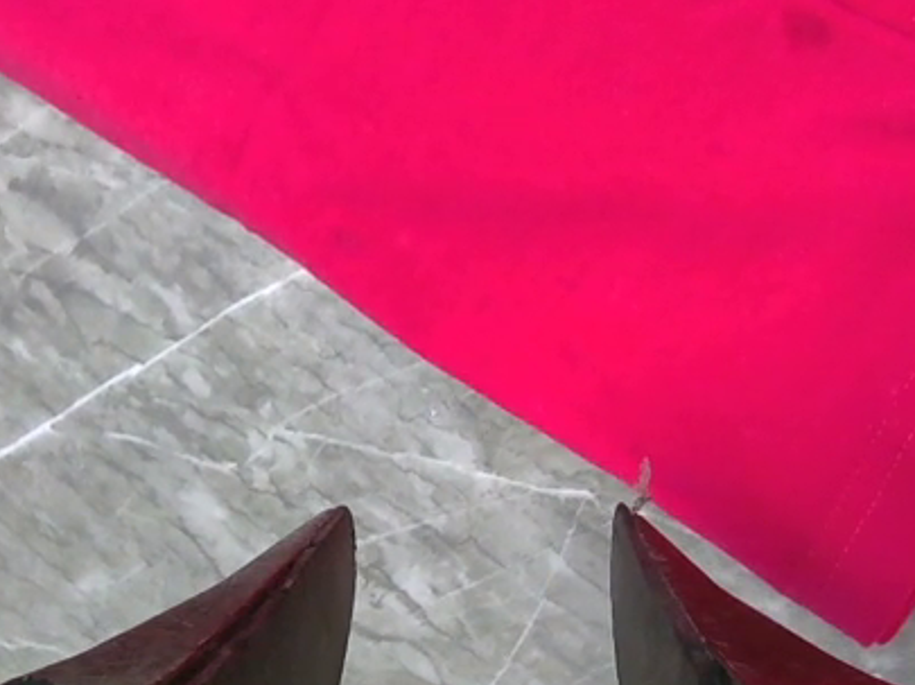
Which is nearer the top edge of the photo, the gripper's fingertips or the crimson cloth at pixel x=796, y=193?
The crimson cloth at pixel x=796, y=193.

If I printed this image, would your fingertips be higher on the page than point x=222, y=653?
Yes.

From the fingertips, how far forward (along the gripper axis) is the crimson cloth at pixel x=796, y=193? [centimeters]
8.2 cm.

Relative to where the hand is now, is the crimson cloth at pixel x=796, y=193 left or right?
Right.

